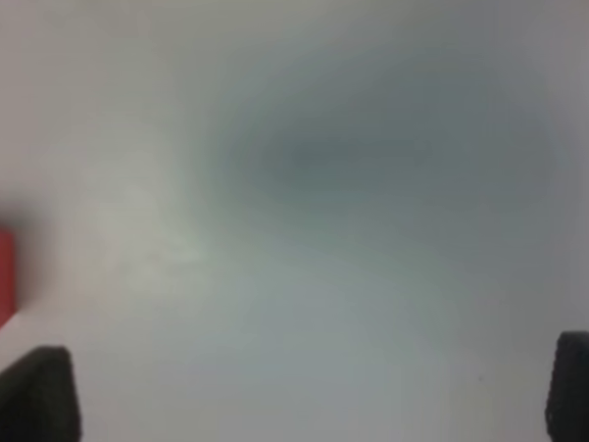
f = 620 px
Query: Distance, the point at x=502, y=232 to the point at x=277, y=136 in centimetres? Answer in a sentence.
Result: My estimate is 11 centimeters.
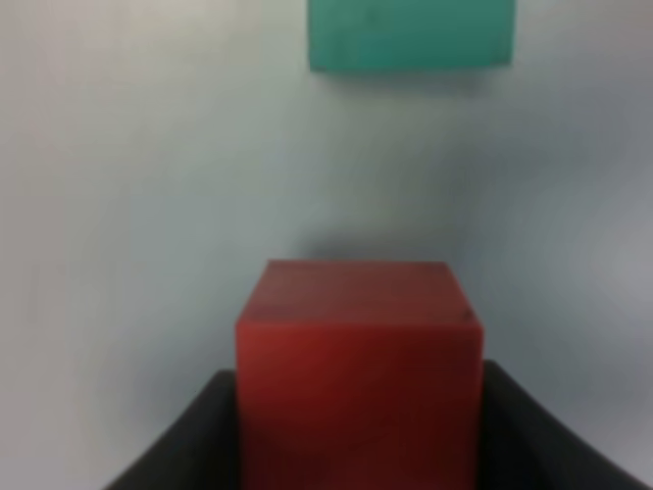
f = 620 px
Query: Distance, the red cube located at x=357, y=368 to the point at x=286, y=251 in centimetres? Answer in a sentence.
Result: My estimate is 7 centimeters.
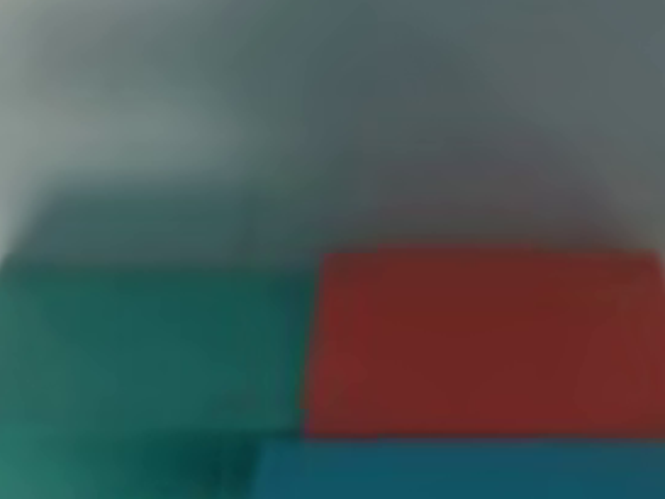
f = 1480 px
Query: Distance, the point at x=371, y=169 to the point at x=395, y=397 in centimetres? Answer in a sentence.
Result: My estimate is 3 centimeters.
